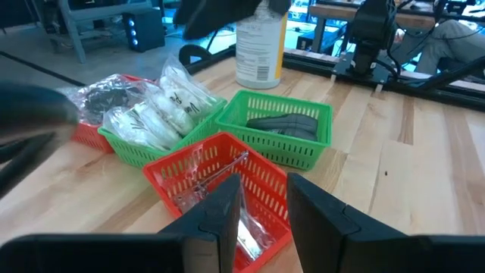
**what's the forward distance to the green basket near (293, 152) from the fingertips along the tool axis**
Approx. 20.1 cm.

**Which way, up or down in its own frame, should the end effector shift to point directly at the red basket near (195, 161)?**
To aim directly at the red basket near (195, 161), the end effector must shift, in its own frame, down.

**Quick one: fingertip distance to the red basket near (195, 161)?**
It measures 19.8 cm.

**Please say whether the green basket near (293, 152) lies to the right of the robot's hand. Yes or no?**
yes

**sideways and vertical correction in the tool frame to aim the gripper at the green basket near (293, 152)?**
The gripper should go 5.4 cm to the right and 7.1 cm down.

